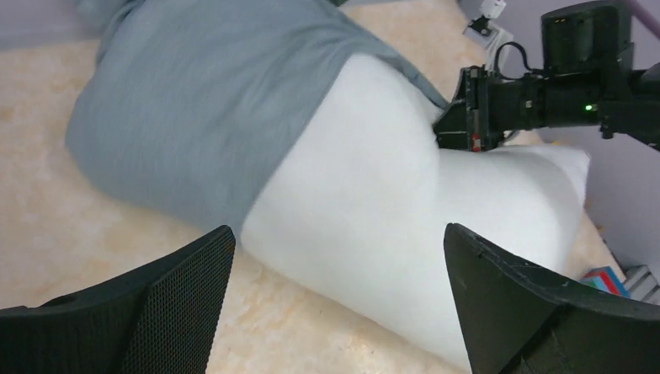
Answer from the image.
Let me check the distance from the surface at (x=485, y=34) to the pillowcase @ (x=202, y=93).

12.8 in

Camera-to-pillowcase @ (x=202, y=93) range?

13.7 in

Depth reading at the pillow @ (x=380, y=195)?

14.1 in

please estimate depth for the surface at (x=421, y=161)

14.7 in

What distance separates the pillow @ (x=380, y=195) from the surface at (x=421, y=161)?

2.3 in

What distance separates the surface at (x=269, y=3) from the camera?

14.8 in

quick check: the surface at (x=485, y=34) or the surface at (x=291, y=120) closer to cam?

The surface at (x=291, y=120)

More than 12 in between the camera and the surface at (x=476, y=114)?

Yep

